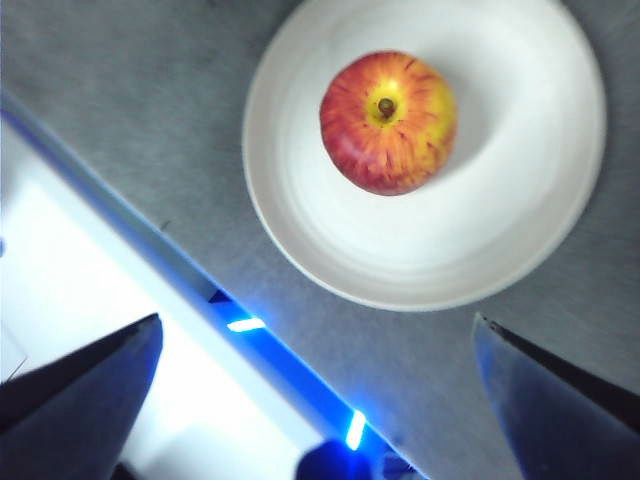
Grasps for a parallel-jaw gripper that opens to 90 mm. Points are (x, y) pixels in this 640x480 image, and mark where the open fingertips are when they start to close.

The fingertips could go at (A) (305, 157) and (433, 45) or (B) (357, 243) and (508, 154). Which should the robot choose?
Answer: A

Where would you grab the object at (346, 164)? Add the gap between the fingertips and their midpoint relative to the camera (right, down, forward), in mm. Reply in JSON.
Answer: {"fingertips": [[320, 173], [468, 85]], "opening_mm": 90, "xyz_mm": [34, -58, 244]}

